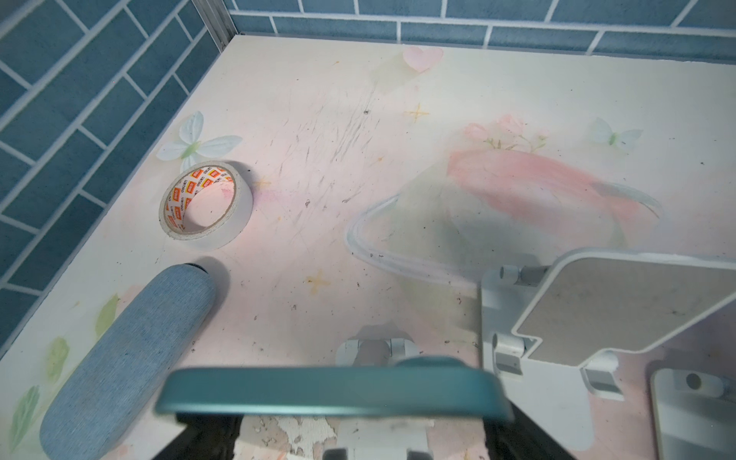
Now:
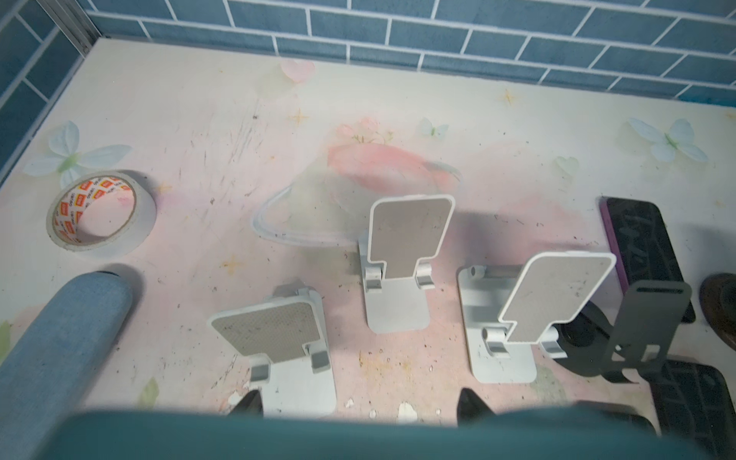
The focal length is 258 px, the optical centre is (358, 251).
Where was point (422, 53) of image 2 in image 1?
[602, 30]
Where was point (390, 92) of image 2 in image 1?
[545, 83]
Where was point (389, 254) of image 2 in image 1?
[555, 331]
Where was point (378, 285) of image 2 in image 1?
[517, 367]
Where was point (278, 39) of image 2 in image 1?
[404, 25]
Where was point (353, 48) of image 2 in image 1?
[496, 30]
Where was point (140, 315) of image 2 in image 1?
[219, 319]
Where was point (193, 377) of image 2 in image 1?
hidden
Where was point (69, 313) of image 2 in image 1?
[156, 305]
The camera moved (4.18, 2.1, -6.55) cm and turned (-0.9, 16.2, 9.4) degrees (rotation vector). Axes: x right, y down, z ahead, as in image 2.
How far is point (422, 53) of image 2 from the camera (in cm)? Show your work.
Same point in image 1: (602, 30)
Lens distortion: small, but non-square pixels can throw off triangulation
Estimated depth ≈ 43.4 cm
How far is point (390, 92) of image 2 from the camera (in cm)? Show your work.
Same point in image 1: (545, 83)
Lens distortion: small, but non-square pixels can throw off triangulation
Estimated depth ≈ 40.2 cm
